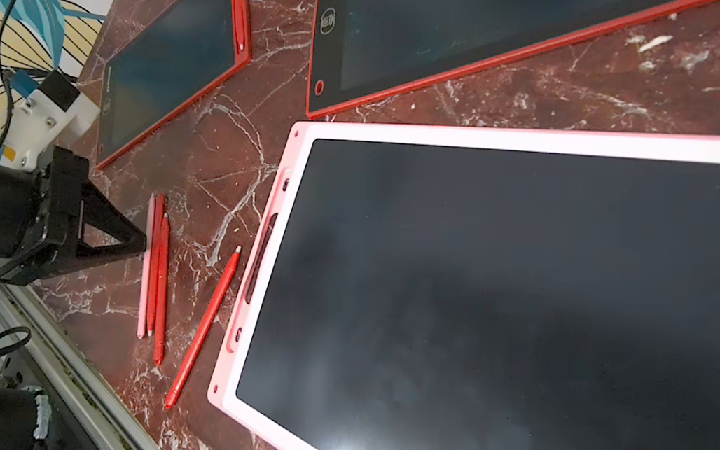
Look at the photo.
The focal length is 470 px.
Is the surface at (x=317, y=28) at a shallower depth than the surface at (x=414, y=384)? no
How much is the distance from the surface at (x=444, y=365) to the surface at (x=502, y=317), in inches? 1.4 inches
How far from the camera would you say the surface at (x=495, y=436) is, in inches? 8.6 inches
